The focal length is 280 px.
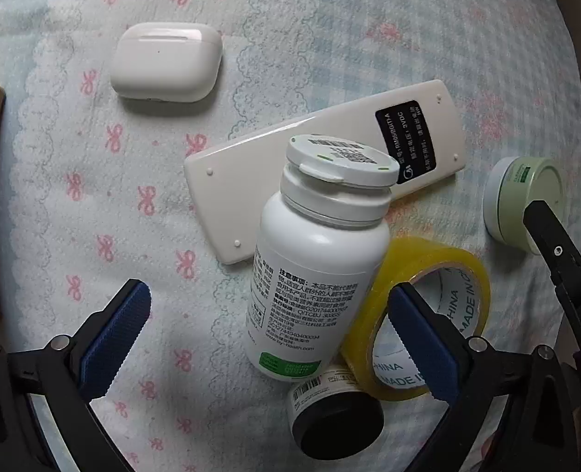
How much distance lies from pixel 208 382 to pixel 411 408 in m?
0.162

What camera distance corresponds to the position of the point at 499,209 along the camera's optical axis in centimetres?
15.8

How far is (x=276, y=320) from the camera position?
103 millimetres

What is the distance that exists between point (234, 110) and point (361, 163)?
8.1 cm

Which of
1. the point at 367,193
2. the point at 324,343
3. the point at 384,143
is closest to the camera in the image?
the point at 367,193

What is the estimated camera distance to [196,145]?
0.131 m

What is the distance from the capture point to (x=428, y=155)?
0.136m

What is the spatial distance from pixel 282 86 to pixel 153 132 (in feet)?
0.233

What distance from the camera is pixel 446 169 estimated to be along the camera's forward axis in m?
0.141

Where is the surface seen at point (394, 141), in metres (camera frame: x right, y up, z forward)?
(0.053, 0.046, 0.130)

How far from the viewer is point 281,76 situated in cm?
13.0

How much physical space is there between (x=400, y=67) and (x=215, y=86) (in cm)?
10.9

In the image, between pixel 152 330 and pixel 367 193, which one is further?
pixel 152 330

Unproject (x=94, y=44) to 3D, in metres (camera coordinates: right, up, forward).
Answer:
(-0.111, 0.106, 0.105)

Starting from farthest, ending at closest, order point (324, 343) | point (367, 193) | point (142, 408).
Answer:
point (142, 408) → point (324, 343) → point (367, 193)

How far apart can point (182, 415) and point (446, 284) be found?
7.77 inches

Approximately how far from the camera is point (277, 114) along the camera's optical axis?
0.441ft

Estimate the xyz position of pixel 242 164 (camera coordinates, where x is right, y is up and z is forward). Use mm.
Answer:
(-22, 32, 125)

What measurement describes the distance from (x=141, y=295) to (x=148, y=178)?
0.203ft

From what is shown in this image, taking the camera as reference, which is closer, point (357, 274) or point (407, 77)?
point (357, 274)

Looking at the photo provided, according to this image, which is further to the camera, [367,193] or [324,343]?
[324,343]

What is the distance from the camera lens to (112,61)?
0.102 meters

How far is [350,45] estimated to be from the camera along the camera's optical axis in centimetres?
13.1
